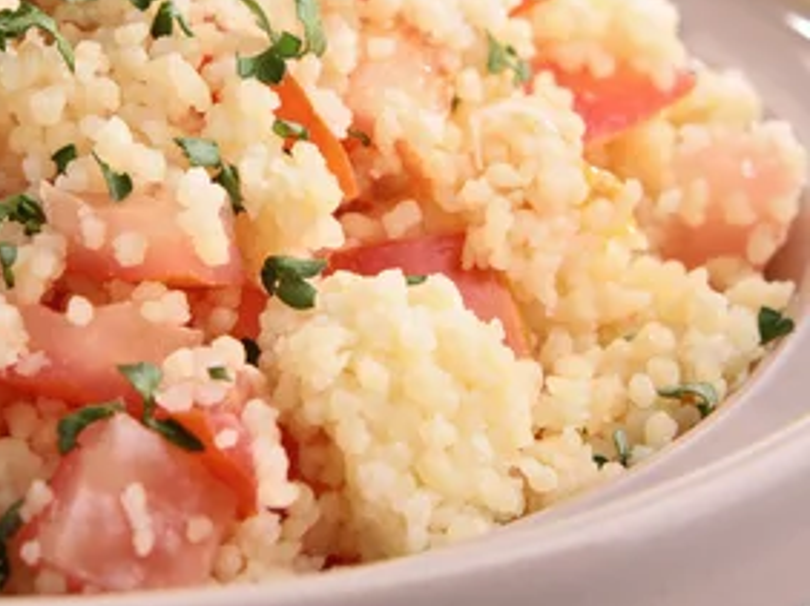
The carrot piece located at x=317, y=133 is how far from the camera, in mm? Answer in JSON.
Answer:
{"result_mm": 358}
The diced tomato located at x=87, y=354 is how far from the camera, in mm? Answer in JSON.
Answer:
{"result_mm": 336}
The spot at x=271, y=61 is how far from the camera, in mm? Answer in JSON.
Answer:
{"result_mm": 358}
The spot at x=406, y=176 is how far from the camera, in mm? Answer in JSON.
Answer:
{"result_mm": 365}
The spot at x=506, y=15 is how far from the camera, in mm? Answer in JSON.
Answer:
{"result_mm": 386}
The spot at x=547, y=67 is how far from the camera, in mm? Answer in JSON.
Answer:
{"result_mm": 389}
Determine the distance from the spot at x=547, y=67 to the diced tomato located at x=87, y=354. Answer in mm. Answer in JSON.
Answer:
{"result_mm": 74}
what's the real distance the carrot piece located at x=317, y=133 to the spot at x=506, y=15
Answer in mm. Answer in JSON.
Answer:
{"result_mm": 36}
